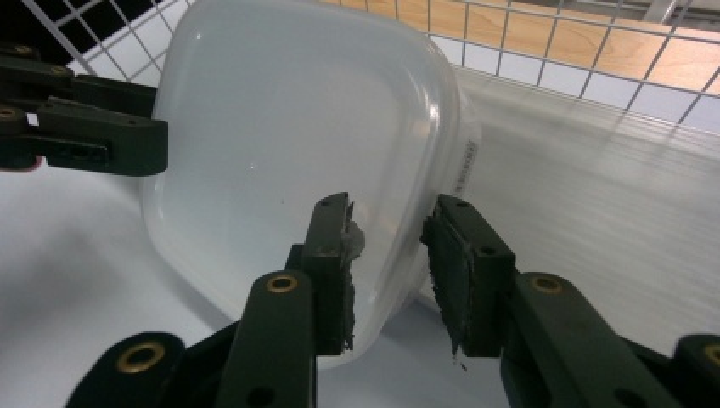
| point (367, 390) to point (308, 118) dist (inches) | 5 |
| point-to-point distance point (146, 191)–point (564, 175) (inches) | 8 |
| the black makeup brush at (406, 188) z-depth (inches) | no black makeup brush in view |
